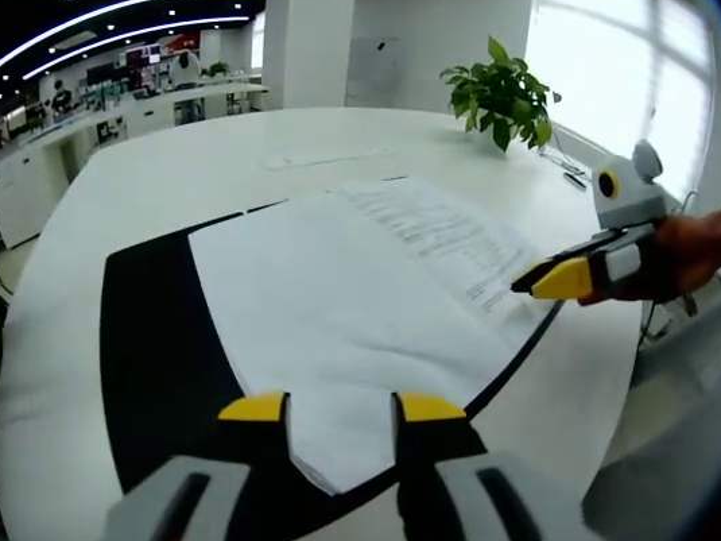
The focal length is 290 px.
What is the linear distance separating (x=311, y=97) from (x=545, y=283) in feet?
9.851

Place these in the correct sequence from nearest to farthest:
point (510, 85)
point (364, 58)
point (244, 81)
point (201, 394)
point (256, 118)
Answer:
point (201, 394)
point (510, 85)
point (256, 118)
point (364, 58)
point (244, 81)

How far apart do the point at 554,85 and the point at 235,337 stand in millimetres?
2675

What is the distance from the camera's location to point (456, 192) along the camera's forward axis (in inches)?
18.06

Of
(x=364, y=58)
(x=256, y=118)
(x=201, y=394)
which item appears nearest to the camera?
(x=201, y=394)

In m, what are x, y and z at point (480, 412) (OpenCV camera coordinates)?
(0.087, 0.101, 0.172)

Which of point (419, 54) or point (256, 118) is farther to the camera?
point (419, 54)

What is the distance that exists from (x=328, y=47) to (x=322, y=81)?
0.388 meters

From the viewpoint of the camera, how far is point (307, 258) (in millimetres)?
268

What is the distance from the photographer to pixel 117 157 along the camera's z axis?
19.56 inches

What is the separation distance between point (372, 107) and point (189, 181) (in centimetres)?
328.7

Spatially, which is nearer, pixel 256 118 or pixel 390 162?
pixel 390 162

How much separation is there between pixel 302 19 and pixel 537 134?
2.452 metres

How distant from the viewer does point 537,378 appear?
19.5cm

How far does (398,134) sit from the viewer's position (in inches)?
29.25

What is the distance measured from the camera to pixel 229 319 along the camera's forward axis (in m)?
0.205

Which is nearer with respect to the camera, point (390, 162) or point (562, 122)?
point (390, 162)

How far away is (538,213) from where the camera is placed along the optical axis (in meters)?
0.457

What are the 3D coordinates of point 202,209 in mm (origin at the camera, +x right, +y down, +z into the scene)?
(-206, -79, 325)

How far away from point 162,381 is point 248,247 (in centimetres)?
15.9

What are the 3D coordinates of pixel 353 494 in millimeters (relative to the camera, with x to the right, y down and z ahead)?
(-1, 127, 125)

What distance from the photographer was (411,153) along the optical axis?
1.981 ft

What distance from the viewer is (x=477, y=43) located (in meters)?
1.813
